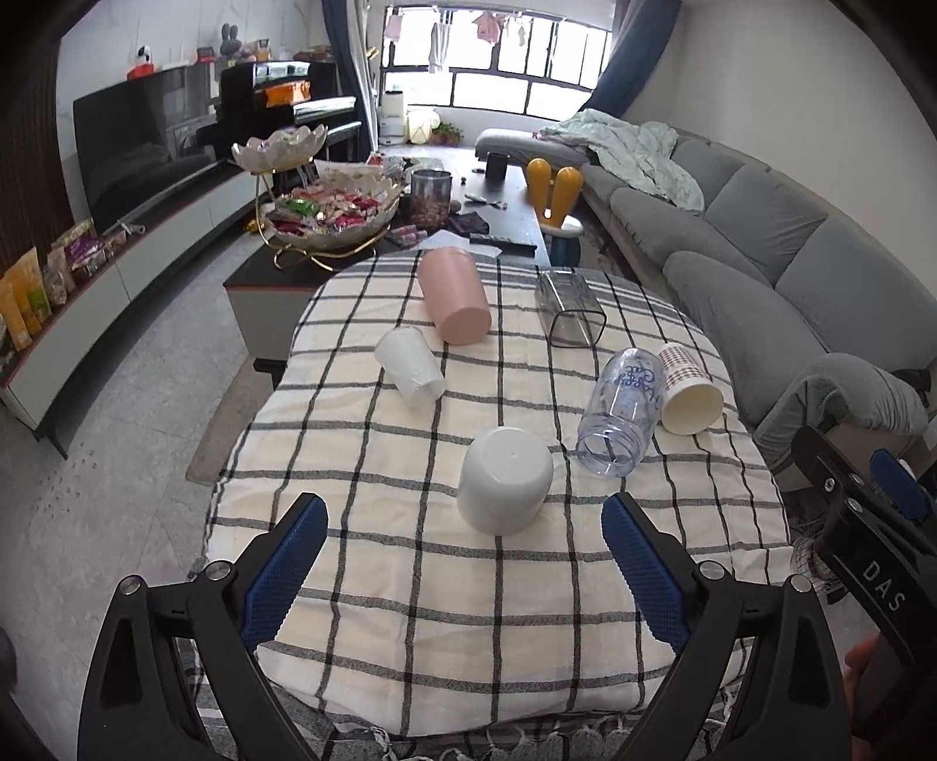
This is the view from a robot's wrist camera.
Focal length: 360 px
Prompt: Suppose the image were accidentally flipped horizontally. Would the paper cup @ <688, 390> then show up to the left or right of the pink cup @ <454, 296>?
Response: Left

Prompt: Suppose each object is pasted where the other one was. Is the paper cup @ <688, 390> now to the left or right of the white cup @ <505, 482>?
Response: Left

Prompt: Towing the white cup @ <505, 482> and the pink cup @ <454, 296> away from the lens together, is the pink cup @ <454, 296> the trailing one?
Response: No

